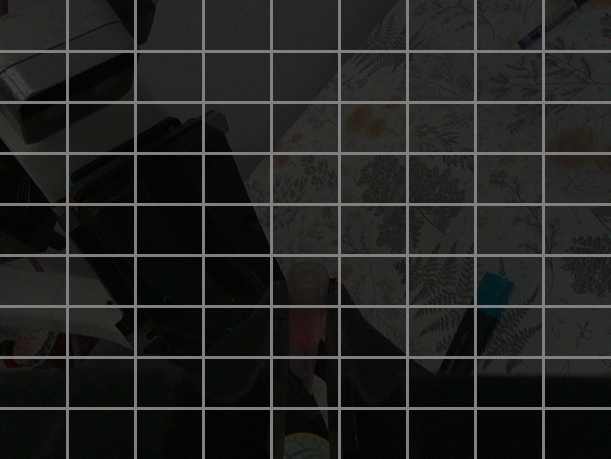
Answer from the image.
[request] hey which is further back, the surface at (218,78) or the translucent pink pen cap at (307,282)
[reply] surface at (218,78)
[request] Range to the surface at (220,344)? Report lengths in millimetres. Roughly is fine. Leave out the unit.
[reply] 94
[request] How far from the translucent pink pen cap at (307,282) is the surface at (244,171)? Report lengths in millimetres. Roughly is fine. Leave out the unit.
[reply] 669
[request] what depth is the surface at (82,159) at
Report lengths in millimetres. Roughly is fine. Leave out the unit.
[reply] 177
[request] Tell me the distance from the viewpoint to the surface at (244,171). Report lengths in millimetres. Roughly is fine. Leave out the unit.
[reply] 788
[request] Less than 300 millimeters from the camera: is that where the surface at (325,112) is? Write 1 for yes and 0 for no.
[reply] 0
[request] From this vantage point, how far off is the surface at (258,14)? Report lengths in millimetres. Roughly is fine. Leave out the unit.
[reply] 645
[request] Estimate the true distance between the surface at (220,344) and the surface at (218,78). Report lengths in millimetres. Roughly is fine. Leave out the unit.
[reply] 643
